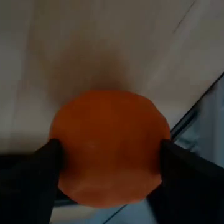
The gap between the jaw tips and the orange @ (107, 146) is about 1.5 centimeters.
